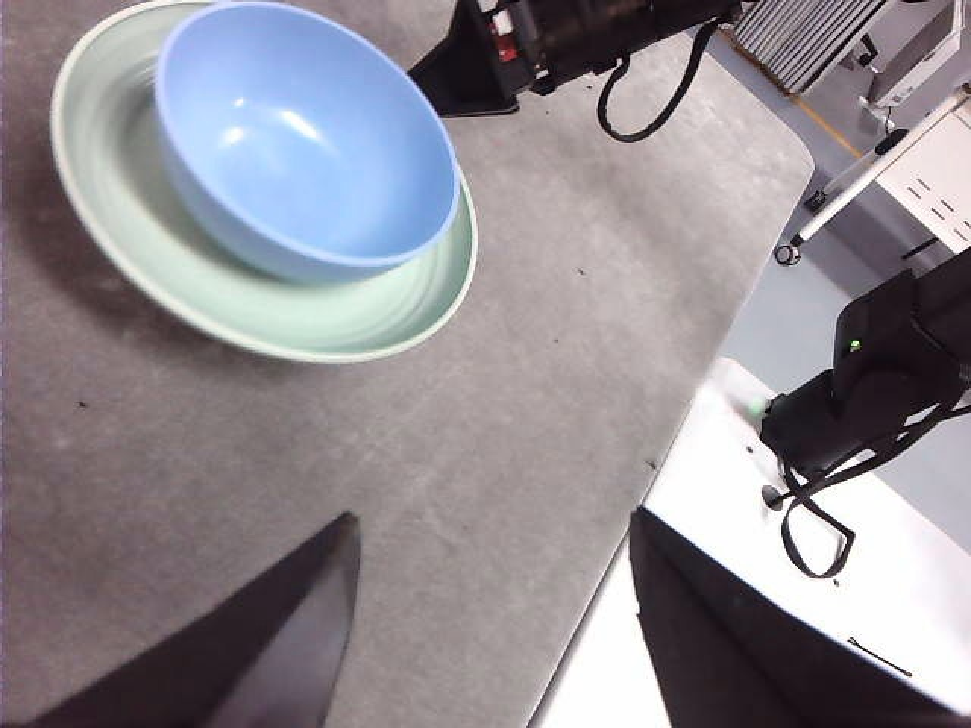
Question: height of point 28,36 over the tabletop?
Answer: 0.0cm

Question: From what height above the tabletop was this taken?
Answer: 32.2cm

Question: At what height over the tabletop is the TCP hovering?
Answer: 21.8cm

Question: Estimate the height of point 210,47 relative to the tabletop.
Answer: 10.2cm

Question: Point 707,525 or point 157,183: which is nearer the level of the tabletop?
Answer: point 707,525

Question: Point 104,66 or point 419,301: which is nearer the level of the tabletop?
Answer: point 419,301

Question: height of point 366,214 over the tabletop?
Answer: 5.3cm

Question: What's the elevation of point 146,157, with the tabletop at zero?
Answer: 5.3cm

